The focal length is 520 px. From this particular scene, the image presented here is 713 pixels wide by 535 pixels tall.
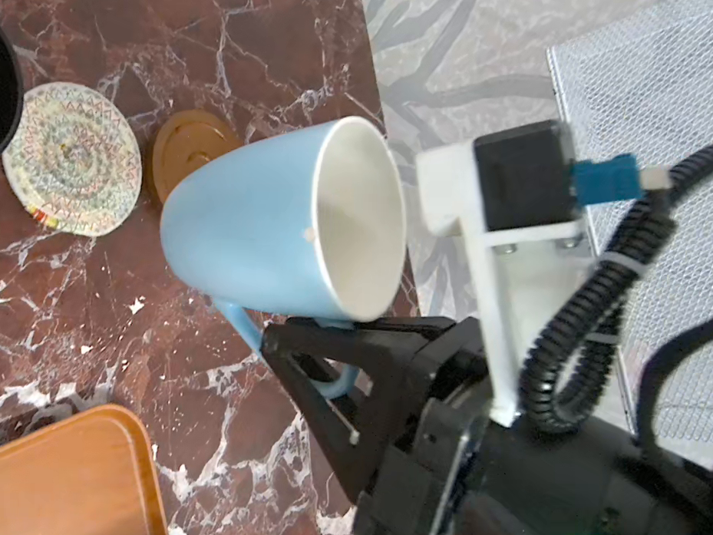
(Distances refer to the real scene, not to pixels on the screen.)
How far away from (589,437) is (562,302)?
0.134ft

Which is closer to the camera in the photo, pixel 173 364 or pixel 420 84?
pixel 173 364

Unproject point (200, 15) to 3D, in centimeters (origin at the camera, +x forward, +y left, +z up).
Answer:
(44.8, 14.2, 21.8)

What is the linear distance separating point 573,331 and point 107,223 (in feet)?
0.949

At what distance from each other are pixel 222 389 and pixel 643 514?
0.304 meters

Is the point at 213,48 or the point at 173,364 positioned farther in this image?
the point at 213,48

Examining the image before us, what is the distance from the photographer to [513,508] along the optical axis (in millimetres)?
196

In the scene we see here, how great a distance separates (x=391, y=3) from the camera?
750mm

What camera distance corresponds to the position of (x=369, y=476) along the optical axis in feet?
0.709

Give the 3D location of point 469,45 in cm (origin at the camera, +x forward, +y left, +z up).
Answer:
(70.5, -13.1, 26.3)

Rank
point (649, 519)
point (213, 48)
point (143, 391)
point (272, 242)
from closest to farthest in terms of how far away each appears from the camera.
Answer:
point (649, 519) → point (272, 242) → point (143, 391) → point (213, 48)

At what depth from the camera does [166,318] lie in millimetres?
383

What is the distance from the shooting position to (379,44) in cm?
76.6

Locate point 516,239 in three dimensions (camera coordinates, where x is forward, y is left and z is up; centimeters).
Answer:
(19.1, -4.8, 0.9)

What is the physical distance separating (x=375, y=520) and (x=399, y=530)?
0.011m

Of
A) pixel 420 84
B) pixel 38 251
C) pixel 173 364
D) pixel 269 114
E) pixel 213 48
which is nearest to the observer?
pixel 38 251

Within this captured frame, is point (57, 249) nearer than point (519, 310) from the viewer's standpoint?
No

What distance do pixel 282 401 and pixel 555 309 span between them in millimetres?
324

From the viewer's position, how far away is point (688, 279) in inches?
24.60

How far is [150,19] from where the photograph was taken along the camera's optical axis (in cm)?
40.0

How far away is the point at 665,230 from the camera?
0.625 feet

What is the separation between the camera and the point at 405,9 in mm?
739

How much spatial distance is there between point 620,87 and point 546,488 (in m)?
0.520
